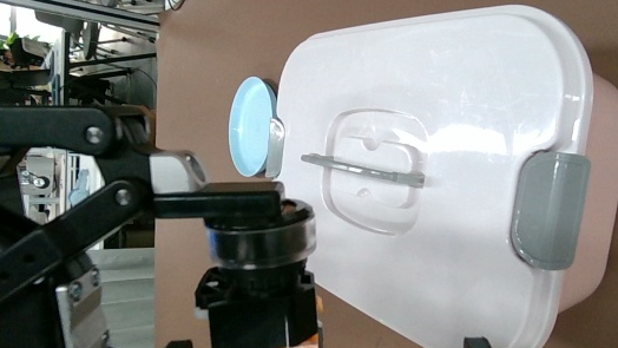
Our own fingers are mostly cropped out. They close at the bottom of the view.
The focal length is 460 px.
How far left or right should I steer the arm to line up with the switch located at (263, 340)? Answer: Approximately 1.8 centimeters to the left.
